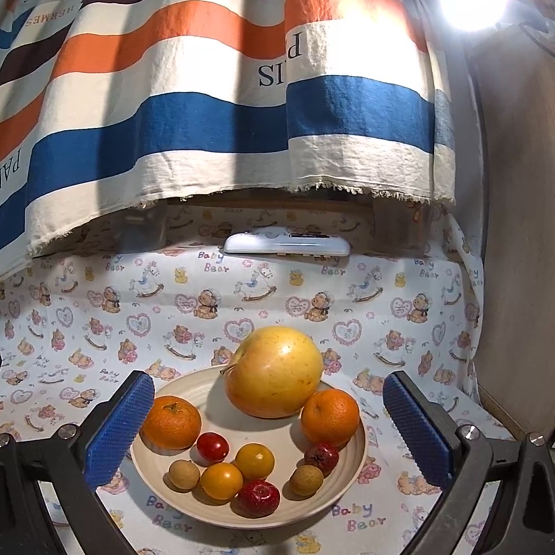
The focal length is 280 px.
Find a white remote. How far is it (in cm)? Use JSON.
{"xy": [286, 246], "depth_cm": 29.2}
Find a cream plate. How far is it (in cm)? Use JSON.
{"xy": [348, 473], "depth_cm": 16.5}
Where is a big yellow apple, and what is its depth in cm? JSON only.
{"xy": [274, 378], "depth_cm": 21.5}
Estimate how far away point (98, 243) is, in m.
0.388
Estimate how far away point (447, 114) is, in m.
0.193
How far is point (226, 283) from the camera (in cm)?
30.9
